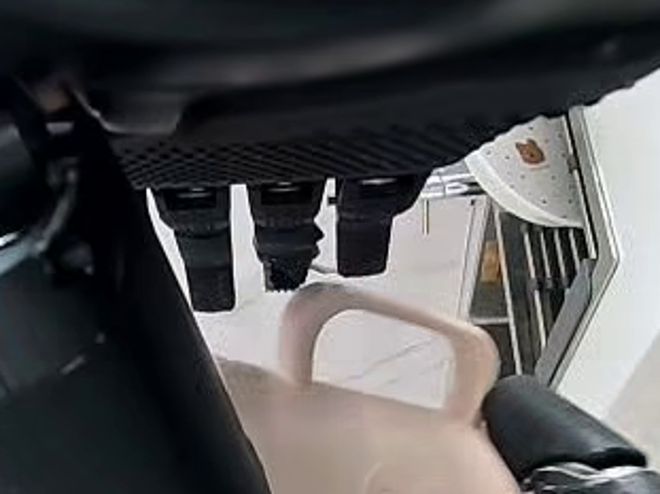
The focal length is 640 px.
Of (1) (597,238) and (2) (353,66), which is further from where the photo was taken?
(1) (597,238)

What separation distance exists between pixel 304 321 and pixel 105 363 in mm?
77

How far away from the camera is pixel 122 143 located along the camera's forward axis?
0.07m

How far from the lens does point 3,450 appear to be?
57mm

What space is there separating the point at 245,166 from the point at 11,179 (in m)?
0.04

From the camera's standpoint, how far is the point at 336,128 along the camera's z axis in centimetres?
6.5

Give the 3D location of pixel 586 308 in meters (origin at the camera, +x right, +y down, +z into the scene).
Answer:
(0.199, 0.053, 0.564)

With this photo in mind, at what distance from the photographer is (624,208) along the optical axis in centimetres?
49.5

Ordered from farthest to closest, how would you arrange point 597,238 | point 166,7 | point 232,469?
point 597,238
point 232,469
point 166,7

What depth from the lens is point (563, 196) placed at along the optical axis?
1.939ft

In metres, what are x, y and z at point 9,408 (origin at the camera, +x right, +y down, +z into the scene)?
(-0.031, 0.015, 0.057)

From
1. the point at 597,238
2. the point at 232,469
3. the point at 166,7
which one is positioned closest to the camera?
the point at 166,7

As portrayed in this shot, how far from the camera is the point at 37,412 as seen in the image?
5.7cm

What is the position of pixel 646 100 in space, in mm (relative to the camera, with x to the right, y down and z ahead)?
(185, -84, 455)

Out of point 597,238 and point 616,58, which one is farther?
point 597,238

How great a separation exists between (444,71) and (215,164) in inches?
1.47

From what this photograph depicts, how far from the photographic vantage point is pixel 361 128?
6.7 cm

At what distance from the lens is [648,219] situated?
17.79 inches

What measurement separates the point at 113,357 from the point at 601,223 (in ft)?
1.68

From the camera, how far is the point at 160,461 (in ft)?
0.20

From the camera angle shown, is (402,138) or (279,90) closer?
(279,90)

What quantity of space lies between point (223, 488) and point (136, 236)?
2.9 cm
